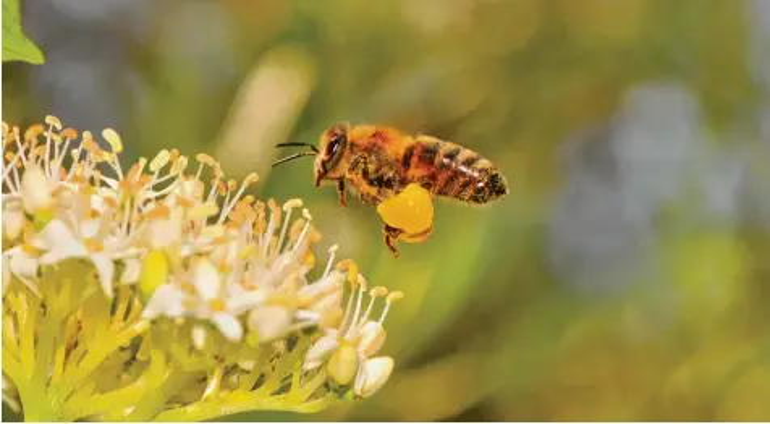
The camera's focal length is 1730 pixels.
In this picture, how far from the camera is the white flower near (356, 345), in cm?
10.7 centimetres.
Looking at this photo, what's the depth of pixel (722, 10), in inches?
5.6 inches.
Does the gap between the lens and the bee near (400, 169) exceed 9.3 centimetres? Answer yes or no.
Yes.
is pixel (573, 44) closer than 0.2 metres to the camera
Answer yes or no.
Yes.
